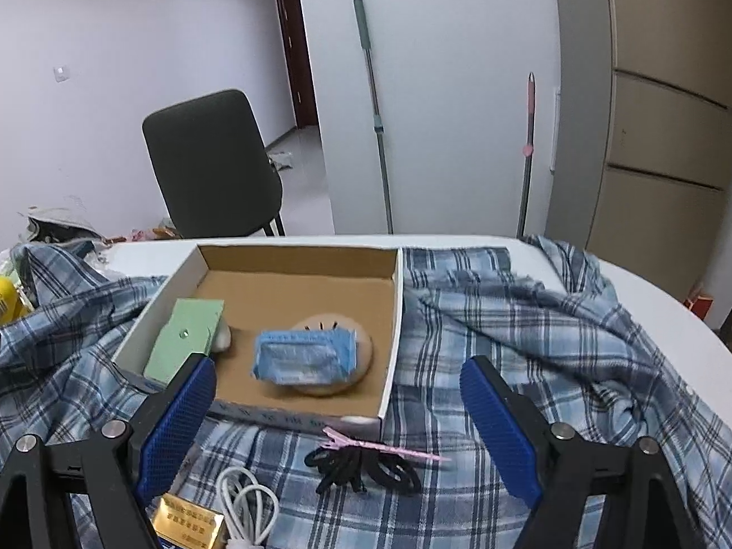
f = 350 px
1. The blue wipes packet at 287,356, length end to end in centimetres? Leave out the unit.
7.5
2. Could you estimate how far the blue wipes packet at 287,356 is from the camera in centimetres? Leave out the unit.
24.6
